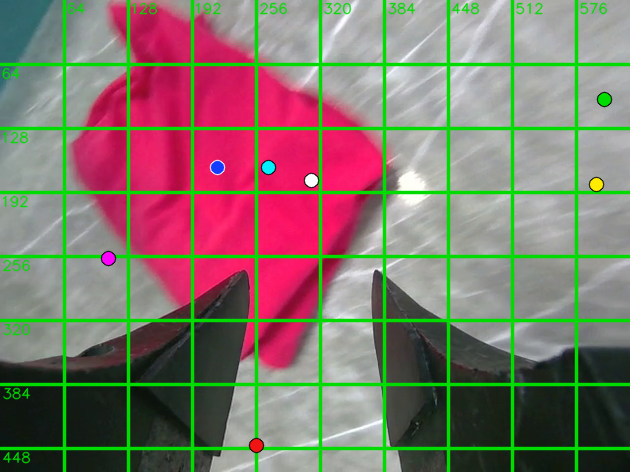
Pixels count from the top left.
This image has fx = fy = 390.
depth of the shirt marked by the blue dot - 0.297 m
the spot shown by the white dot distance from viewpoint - 0.267 m
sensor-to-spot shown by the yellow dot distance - 0.239 m
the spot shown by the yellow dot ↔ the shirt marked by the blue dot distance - 0.259 m
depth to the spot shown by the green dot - 0.239 m
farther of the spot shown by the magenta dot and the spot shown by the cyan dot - The spot shown by the magenta dot
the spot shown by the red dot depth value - 0.313 m
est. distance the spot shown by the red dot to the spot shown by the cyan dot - 0.223 m
